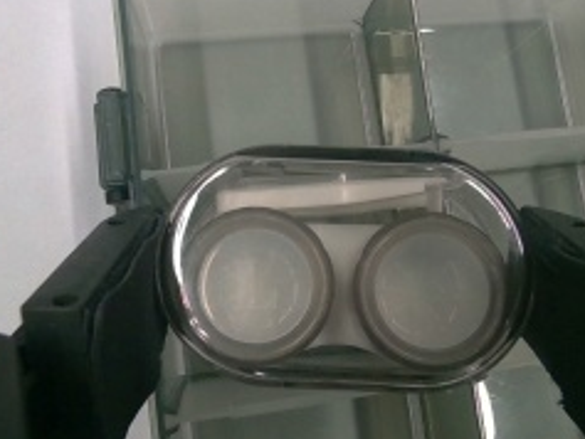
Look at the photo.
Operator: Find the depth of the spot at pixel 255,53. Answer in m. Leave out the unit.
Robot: 0.154
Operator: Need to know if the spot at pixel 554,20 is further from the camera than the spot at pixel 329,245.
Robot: yes
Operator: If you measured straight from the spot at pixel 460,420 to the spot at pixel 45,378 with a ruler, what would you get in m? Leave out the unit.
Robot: 0.091
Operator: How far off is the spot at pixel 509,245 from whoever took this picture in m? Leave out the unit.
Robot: 0.083
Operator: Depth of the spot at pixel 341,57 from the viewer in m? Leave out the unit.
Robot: 0.157
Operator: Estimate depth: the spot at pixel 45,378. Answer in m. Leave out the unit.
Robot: 0.065
